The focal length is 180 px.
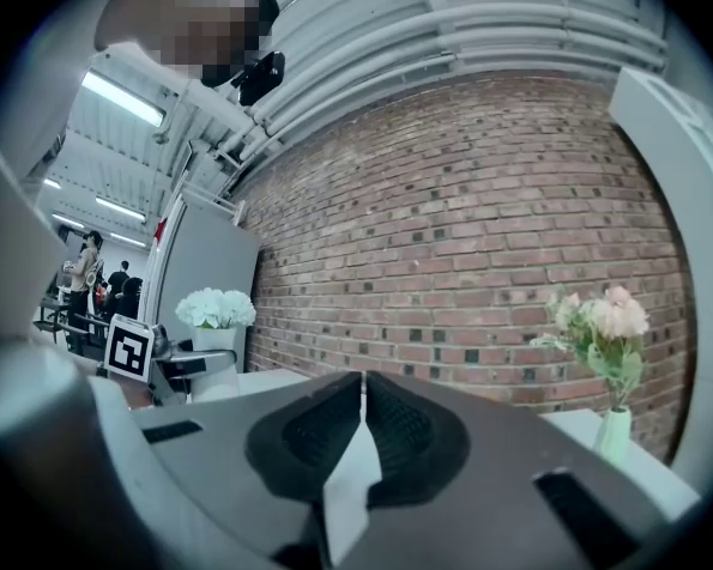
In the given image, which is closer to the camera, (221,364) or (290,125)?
(221,364)

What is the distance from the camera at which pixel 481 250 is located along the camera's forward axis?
505 mm

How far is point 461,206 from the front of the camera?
0.561 metres

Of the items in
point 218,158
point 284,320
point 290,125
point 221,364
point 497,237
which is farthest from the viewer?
point 218,158

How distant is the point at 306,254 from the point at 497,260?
0.846m

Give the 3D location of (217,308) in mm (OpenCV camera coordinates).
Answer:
(-199, 34, 223)

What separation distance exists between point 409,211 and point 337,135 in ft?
3.067

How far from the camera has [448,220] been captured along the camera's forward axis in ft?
1.898

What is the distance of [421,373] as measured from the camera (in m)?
0.530

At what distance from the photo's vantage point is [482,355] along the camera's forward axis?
44.7 cm

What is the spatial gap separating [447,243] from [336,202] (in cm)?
60.5

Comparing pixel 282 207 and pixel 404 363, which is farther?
pixel 282 207

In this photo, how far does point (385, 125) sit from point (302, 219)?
0.763m

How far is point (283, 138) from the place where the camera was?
5.091 feet

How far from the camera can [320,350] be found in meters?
0.756

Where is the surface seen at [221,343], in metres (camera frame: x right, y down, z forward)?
(-0.204, 0.088, 0.232)

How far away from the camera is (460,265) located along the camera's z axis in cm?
53.3

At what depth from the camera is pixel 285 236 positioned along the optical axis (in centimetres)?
106.6

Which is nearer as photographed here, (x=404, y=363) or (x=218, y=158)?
(x=404, y=363)

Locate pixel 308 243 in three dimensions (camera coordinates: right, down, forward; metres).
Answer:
(-0.257, -0.219, 0.935)

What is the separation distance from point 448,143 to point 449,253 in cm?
54.9

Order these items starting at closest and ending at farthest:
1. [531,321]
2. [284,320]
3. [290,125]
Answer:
[531,321], [284,320], [290,125]

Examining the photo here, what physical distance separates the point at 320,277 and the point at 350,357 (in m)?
0.384
